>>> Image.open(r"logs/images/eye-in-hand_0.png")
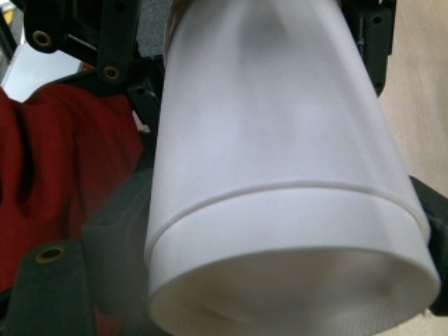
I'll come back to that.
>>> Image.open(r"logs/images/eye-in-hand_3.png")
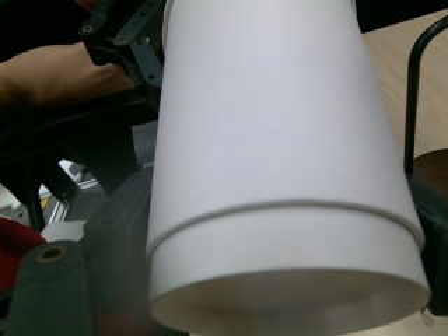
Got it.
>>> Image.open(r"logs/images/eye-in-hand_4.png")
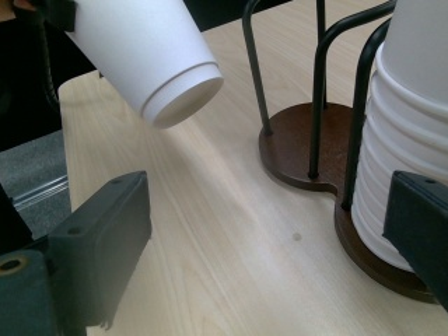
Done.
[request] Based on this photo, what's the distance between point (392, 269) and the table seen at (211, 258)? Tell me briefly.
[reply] Roughly 0.116 meters in a straight line.
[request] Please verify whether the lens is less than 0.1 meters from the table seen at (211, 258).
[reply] Nope.
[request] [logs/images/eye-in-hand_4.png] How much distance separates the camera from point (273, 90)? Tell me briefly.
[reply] Close to 0.349 meters.
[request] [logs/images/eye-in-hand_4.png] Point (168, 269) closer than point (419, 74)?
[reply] Nope.
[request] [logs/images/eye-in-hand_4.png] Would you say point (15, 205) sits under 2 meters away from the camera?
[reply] Yep.
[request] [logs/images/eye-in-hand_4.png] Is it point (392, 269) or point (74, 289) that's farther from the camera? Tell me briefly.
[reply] point (392, 269)
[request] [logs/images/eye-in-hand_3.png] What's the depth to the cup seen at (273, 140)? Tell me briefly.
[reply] Estimated at 0.053 meters.
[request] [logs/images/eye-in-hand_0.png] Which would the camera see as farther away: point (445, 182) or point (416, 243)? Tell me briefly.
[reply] Looks like point (445, 182).
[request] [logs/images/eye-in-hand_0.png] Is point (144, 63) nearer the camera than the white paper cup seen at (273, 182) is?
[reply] Nope.
